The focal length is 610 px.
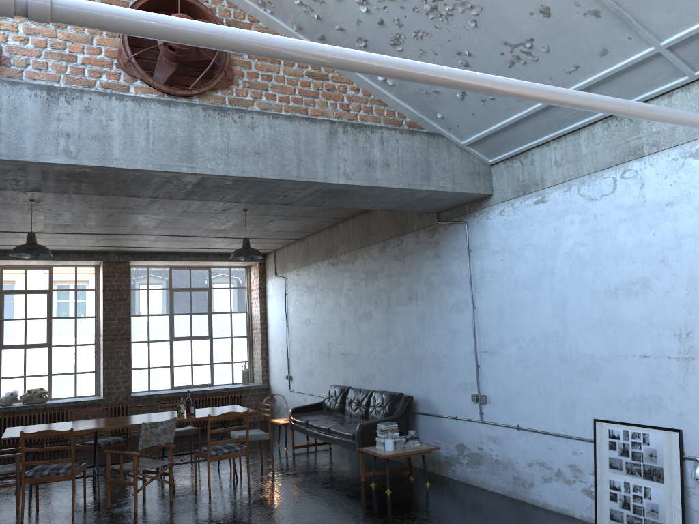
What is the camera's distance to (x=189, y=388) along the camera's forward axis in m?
14.0

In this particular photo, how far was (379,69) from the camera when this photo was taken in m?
2.72

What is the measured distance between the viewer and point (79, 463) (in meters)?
7.22

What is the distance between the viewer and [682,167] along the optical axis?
4955mm

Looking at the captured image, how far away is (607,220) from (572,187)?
1.81ft

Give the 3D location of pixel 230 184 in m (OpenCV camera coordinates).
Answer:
(-1.18, -0.77, 5.99)

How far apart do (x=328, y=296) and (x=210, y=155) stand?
5.86 m

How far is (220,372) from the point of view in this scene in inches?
570

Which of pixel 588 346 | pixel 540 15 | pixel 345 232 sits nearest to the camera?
pixel 540 15

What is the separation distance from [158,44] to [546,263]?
174 inches

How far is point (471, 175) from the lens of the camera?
695 centimetres

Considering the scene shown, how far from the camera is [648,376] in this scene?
522 cm

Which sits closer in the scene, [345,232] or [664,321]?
[664,321]

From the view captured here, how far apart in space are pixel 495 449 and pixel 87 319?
9825mm

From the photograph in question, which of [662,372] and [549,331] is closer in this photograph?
[662,372]

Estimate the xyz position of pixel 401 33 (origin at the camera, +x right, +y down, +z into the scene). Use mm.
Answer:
(481, -2111, 5579)

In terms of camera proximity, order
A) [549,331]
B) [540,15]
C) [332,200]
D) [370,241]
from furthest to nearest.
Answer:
[370,241] → [332,200] → [549,331] → [540,15]

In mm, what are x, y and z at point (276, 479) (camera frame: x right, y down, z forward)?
(-991, 2936, 8174)

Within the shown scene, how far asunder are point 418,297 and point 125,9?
6.65m

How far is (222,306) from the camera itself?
14.7 meters

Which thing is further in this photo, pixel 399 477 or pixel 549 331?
pixel 399 477

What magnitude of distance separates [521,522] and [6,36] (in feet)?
20.9

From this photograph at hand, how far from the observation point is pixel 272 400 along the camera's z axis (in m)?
10.4
